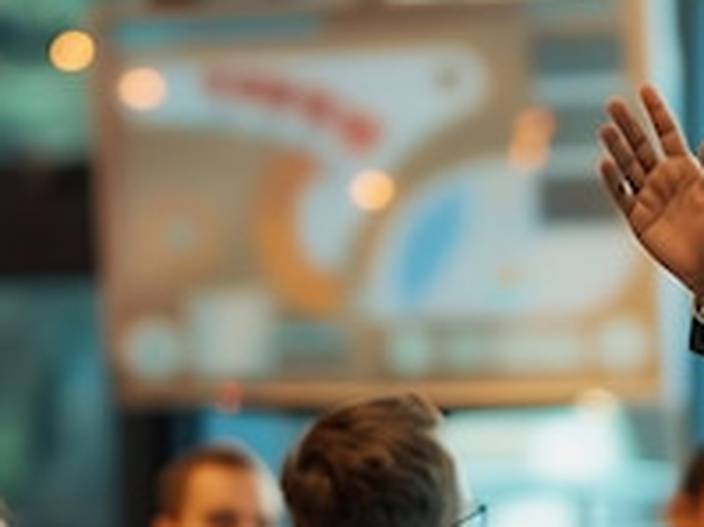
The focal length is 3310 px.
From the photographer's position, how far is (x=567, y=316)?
734cm

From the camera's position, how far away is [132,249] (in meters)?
8.07

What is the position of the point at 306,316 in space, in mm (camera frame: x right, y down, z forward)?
(-108, 125, 7821)

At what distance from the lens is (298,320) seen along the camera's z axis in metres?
7.83

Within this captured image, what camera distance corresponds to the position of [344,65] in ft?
25.4

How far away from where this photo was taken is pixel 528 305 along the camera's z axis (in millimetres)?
7419

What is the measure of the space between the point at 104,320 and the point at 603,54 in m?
1.56

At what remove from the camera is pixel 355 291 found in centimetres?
776

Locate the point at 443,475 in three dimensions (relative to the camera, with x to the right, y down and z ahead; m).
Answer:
(0.10, 0.23, 3.52)

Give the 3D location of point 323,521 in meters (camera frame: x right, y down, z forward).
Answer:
(-0.03, 0.27, 3.48)

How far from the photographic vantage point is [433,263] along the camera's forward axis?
761 centimetres

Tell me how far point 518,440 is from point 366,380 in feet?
1.33

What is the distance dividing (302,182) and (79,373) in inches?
49.7

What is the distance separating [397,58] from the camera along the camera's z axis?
766 cm

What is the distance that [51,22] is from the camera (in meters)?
8.87

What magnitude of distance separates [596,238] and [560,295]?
15 centimetres

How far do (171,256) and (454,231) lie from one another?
2.63 ft

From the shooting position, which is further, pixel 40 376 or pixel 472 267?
pixel 40 376

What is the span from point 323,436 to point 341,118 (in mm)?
4246
